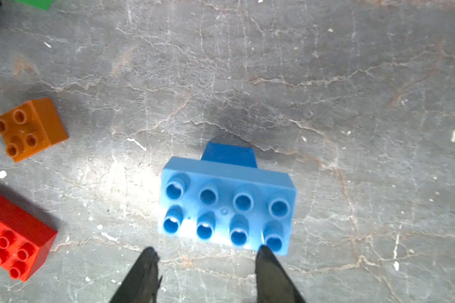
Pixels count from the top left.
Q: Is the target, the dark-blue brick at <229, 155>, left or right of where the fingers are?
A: Confirmed: right.
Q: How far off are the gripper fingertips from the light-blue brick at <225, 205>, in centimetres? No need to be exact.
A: It's 3 cm.
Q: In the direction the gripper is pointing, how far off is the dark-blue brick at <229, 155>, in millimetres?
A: Around 69 mm to go.
